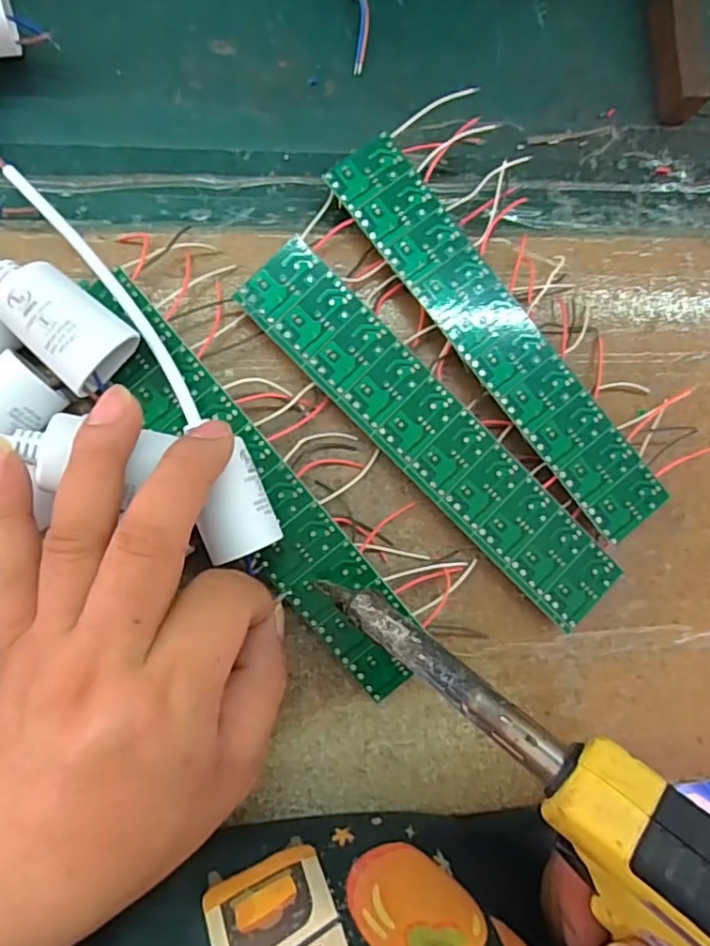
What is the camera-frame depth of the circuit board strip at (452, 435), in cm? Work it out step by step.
Edges: (262, 265), (597, 602)
Actual size across the view ≈ 20.4 cm
Size in pixels = √((597 - 262)² + (602 - 265)²) = 475 px
Focal length ≈ 610 px
Depth = focal length · actual size / size in pixels = 610 · 20.4 / 475 = 26.2 cm
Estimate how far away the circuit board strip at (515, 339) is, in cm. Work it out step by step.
Edges: (352, 152), (643, 523)
Actual size across the view ≈ 20.6 cm
Size in pixels = √((643 - 352)² + (523 - 152)²) = 472 px
Depth = focal length · actual size / size in pixels = 610 · 20.6 / 472 = 26.6 cm
